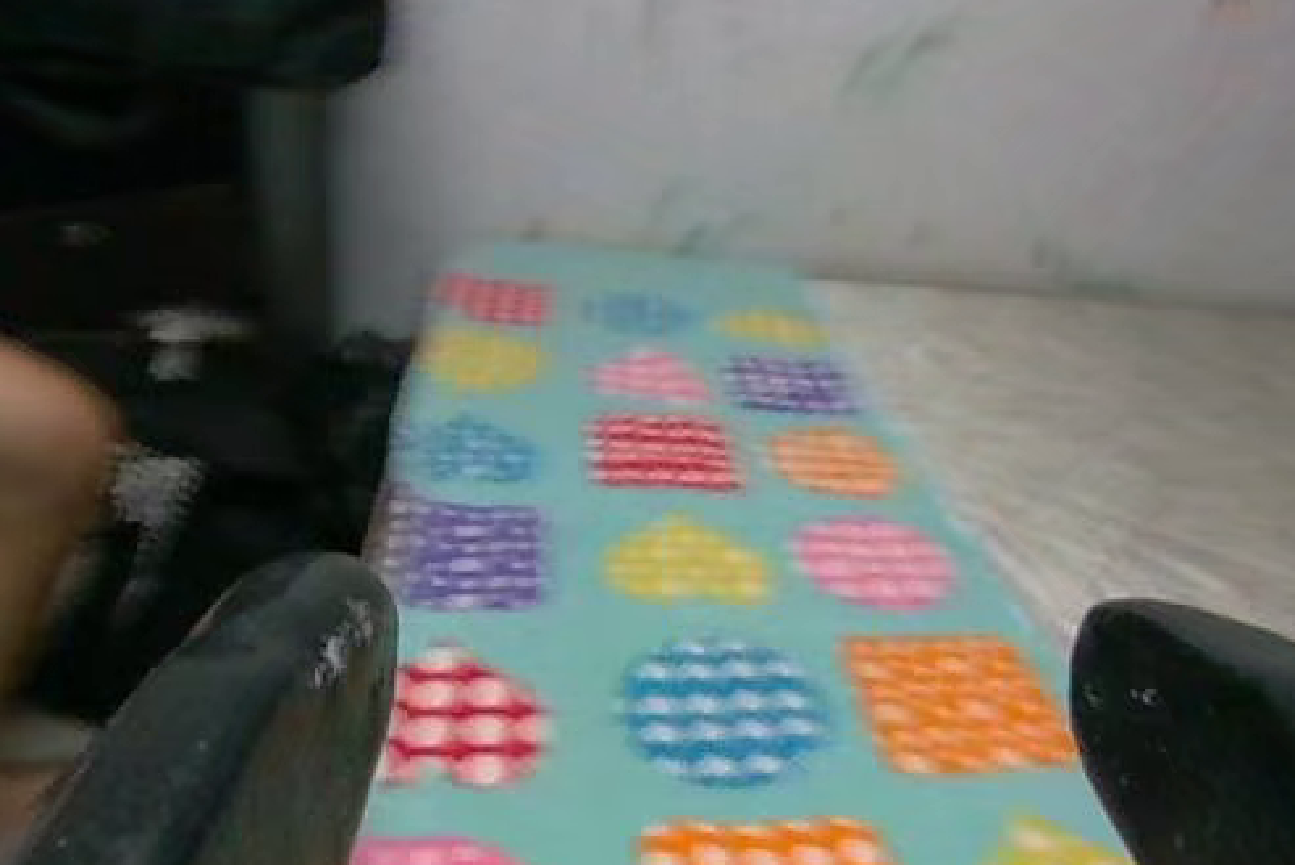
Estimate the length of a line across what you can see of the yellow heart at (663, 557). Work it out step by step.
True span ≈ 12.1 cm
Endpoints: (608, 556), (763, 561)
Span in the image = √((763 - 608)² + (561 - 556)²) = 155 px
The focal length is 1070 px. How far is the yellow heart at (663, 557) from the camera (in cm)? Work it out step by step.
Depth = focal length · true span / span in the image = 1070 · 12.1 / 155 = 83.5 cm
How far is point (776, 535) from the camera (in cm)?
87.1
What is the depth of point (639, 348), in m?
1.159
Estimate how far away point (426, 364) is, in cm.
104.0
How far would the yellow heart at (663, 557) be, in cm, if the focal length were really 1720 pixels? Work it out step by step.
Depth = focal length · true span / span in the image = 1720 · 12.1 / 155 = 134.3 cm
